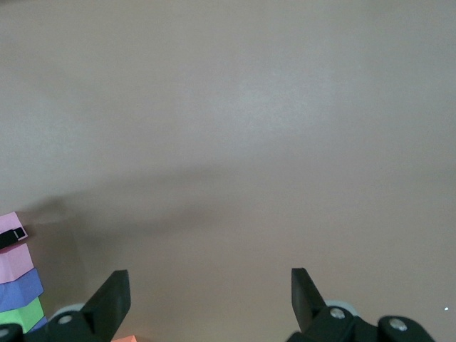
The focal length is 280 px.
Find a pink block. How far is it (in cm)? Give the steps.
Pixel: (16, 263)
Opposite edges: (9, 247), (17, 277)
Size in pixels = sqrt((17 - 9)^2 + (277 - 247)^2) = 31 px
Actual size ≈ 6.5 cm
Depth = focal length * actual size / size in pixels = 280 * 6.5 / 31 = 58.7 cm
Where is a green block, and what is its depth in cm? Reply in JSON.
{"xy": [26, 316], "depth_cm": 59.4}
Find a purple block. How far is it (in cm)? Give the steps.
Pixel: (18, 293)
Opposite edges: (13, 281), (25, 305)
Size in pixels = sqrt((25 - 13)^2 + (305 - 281)^2) = 27 px
Actual size ≈ 5.9 cm
Depth = focal length * actual size / size in pixels = 280 * 5.9 / 27 = 61.2 cm
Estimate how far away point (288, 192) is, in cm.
61.5
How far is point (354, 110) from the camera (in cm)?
58.9
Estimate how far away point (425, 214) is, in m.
0.623
